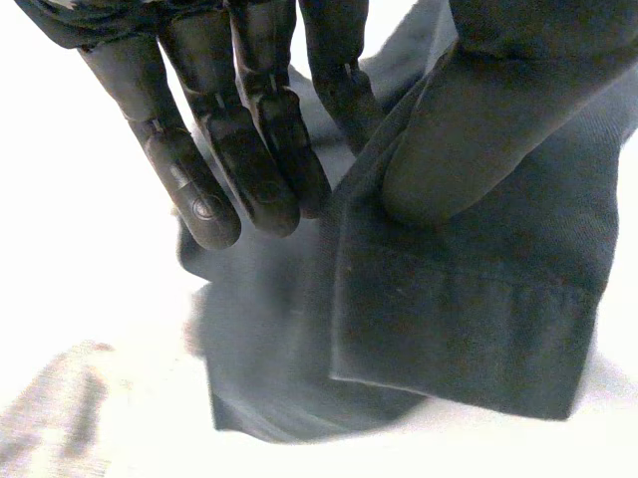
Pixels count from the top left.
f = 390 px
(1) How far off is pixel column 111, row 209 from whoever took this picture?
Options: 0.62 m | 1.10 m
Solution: 0.62 m
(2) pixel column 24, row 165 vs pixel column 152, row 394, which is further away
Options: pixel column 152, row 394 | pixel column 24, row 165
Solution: pixel column 24, row 165
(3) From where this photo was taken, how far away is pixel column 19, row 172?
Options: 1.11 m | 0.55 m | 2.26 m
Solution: 0.55 m
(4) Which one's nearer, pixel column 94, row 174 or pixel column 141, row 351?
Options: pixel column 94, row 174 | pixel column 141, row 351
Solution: pixel column 141, row 351
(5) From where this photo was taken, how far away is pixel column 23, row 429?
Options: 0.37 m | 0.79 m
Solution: 0.37 m
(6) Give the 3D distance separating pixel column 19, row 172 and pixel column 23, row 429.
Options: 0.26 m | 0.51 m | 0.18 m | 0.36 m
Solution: 0.36 m
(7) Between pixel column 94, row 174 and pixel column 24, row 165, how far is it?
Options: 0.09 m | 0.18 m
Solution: 0.09 m
